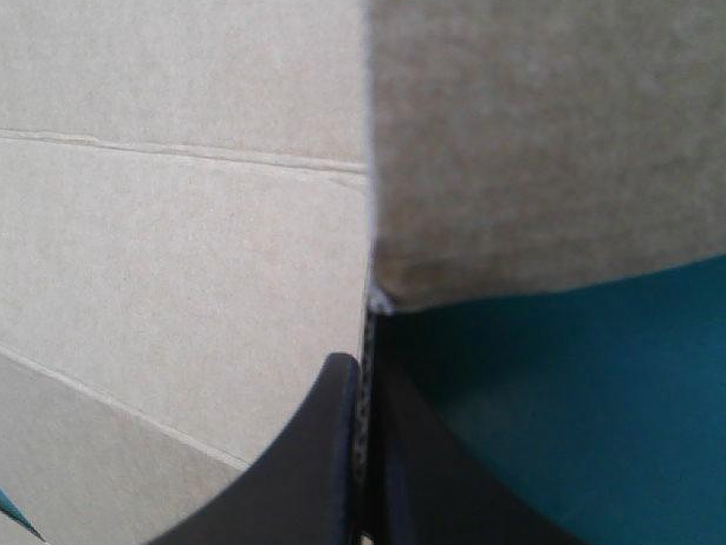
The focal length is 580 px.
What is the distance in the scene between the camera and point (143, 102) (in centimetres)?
21.3

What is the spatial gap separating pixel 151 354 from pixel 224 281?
0.215 ft

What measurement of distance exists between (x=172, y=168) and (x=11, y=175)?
0.121 metres

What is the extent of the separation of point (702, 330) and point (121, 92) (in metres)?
0.204

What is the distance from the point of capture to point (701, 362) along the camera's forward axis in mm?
134

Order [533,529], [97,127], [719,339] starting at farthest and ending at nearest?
[97,127], [719,339], [533,529]

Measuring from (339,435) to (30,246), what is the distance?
0.861 ft

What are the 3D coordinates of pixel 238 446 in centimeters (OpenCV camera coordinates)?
(-5.0, 6.9, 23.8)

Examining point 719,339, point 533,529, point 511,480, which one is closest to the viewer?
point 533,529

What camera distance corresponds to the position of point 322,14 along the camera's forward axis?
160 millimetres

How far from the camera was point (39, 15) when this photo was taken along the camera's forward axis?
0.233m

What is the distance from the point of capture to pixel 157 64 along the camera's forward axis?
203mm

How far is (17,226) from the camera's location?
0.959ft

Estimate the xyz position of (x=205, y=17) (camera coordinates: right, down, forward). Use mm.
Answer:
(-51, -82, 184)

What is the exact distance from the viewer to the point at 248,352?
0.219 m

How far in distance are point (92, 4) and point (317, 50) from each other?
0.346 feet

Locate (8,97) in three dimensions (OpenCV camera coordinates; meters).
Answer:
(-0.162, -0.080, 0.263)

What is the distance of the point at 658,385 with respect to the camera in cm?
14.1

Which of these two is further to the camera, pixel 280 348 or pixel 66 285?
pixel 66 285

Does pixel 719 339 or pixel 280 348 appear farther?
pixel 280 348

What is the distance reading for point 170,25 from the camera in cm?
19.4

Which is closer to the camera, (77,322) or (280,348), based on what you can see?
(280,348)

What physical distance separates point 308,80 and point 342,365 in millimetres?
95
